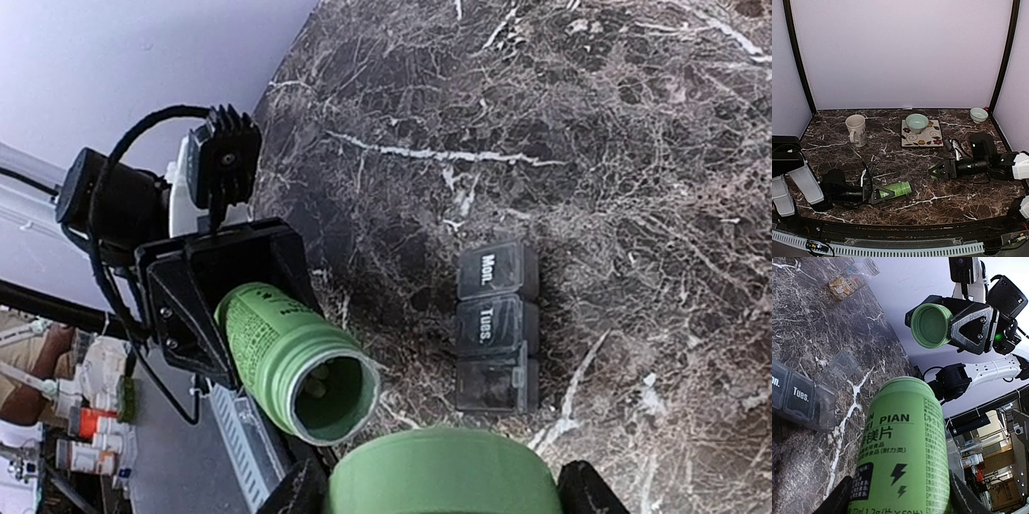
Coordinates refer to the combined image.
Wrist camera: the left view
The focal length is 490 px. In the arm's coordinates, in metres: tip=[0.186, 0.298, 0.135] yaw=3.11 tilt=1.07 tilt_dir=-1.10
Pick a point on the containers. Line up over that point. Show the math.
Containers: at (496, 326)
Where the gripper would land: (441, 488)
Error right in the picture: about -0.057 m (measured parallel to the ground, though from here the point appears right of the landing spot)
Error up in the picture: about 0.066 m
Picture right, in the arm's axes = (cos(yaw), sin(yaw)) = (cos(3.11), sin(3.11)) = (-1.000, 0.032)
Picture up, in the arm's axes = (-sin(yaw), cos(yaw)) = (-0.032, -1.000)
Move = error right * picture right + error up * picture up = -0.057 * (-1.000, 0.032) + 0.066 * (-0.032, -1.000) = (0.055, -0.068) m
Target = tip + move = (0.186, 0.298) + (0.055, -0.068) = (0.241, 0.230) m
Length of the move = sqrt(0.055^2 + (-0.068)^2) = 0.087 m
Lined up before the move (within 0.02 m)? 0.087 >= 0.02, so no
